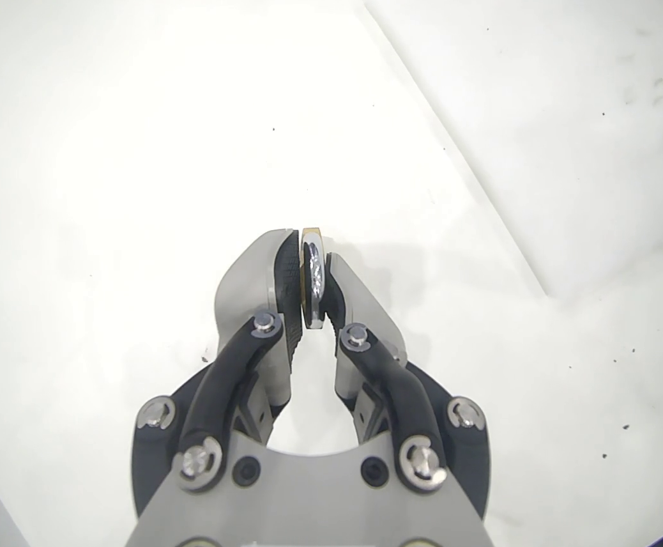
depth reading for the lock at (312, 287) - 9.7 centimetres
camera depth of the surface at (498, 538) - 17.9 centimetres
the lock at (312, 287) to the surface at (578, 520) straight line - 22.4 centimetres
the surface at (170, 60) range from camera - 17.0 centimetres
